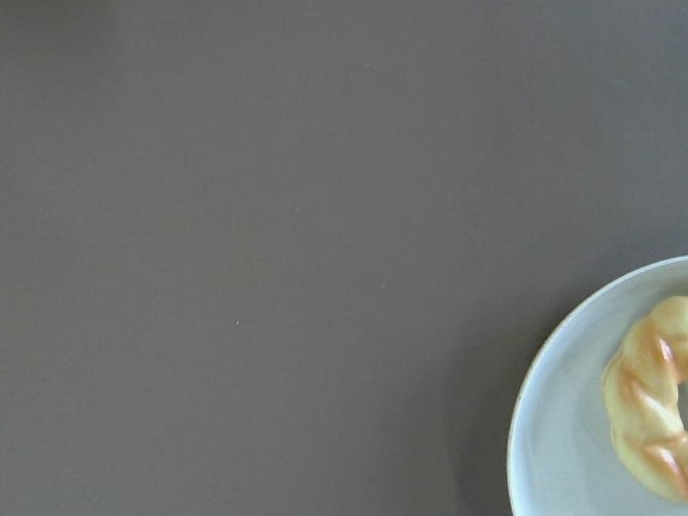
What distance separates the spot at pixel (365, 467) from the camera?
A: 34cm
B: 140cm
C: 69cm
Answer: A
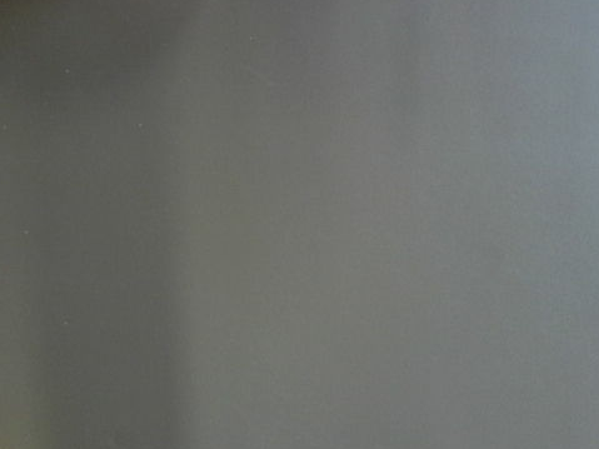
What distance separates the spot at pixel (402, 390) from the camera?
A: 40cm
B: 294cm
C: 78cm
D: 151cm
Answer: A
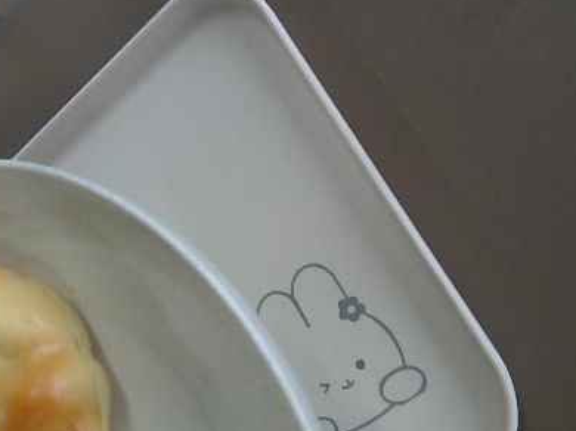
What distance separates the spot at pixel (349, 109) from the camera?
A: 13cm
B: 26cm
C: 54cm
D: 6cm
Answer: B
